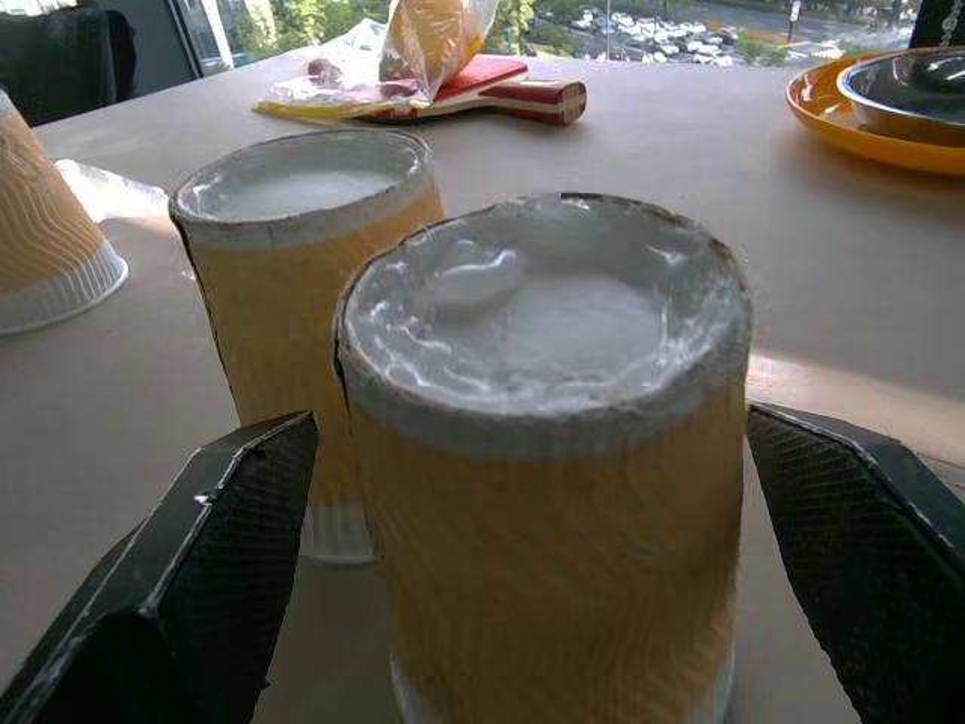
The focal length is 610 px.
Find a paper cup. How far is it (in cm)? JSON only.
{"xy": [548, 408], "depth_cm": 6.6}
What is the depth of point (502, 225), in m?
0.10
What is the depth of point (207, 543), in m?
0.06
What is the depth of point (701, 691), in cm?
9.6
